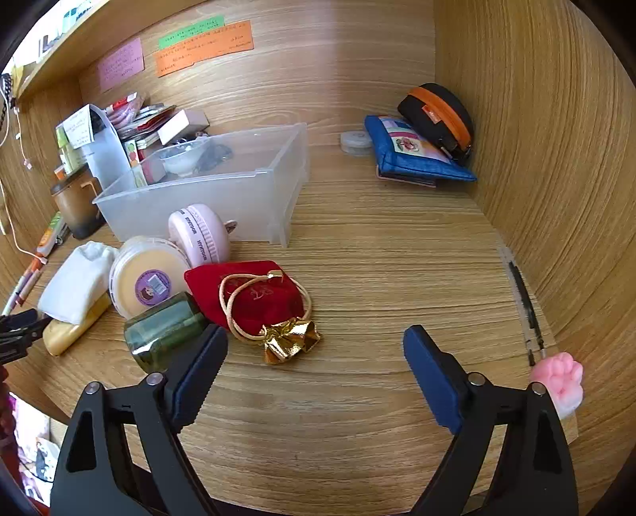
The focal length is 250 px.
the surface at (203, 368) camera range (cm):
8
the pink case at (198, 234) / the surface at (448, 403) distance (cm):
18
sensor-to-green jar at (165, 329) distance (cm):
12
